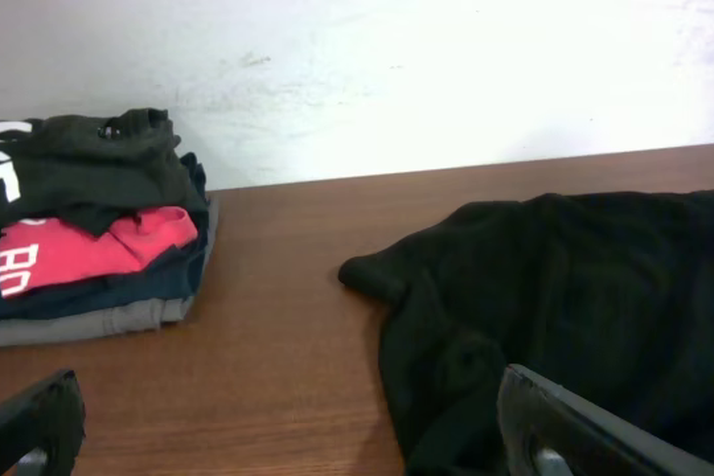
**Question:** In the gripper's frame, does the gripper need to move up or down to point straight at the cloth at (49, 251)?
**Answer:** down

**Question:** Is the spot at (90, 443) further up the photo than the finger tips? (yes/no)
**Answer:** no

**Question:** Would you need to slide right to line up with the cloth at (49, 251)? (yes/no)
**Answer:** no

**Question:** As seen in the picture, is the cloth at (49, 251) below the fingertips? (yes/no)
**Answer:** no

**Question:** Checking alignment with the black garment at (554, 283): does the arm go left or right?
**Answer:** right

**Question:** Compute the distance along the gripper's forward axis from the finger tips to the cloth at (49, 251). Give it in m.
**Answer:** 0.246m

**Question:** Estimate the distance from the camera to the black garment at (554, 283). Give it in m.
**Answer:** 0.351m

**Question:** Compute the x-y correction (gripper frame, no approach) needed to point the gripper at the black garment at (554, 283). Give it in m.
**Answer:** right 0.215m, down 0.115m

